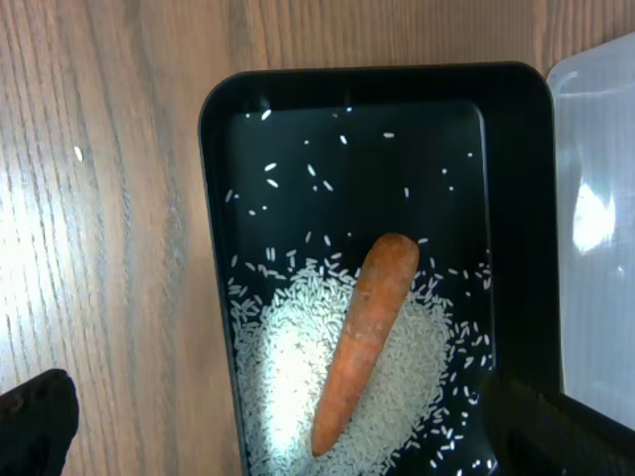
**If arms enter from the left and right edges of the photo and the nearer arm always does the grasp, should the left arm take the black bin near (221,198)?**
yes

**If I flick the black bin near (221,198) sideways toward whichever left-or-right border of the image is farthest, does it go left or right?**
right

